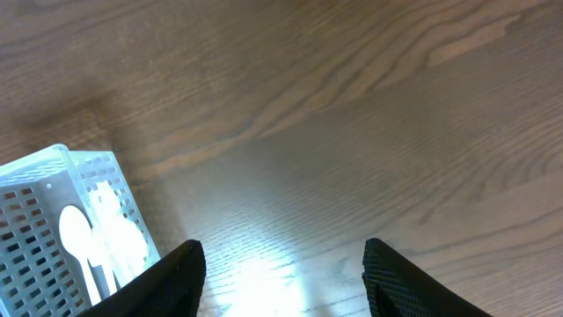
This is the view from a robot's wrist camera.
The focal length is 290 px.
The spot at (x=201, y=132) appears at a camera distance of 13.7 inches.
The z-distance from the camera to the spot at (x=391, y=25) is 13.3 inches.
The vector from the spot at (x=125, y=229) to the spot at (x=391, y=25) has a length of 15.3 inches.
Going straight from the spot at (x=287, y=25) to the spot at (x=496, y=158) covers 12.0 inches.
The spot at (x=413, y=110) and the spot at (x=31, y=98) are 18.3 inches apart.
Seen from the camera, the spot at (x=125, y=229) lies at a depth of 12.4 inches.
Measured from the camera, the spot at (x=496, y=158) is 13.9 inches away.
